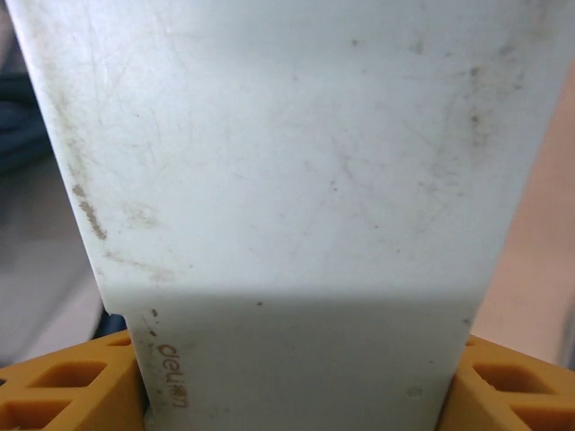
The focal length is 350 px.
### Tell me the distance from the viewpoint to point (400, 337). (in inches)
2.3 in

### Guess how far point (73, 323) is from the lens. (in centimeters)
27.1 cm

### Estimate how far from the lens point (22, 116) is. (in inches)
12.8 in

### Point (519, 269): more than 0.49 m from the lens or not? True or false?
False

